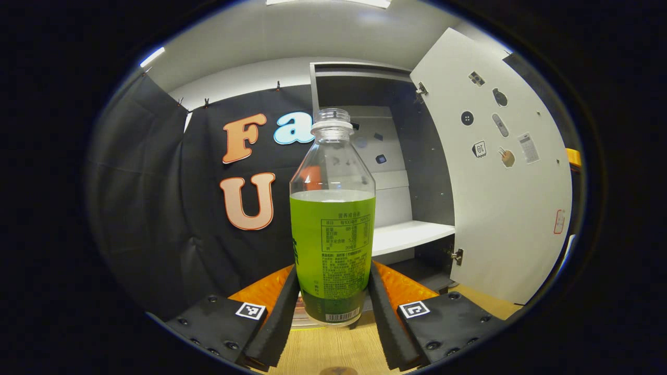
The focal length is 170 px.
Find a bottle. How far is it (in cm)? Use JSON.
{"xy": [332, 184], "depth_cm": 9.7}
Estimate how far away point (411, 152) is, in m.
0.583
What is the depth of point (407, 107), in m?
0.529
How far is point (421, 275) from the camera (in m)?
0.432
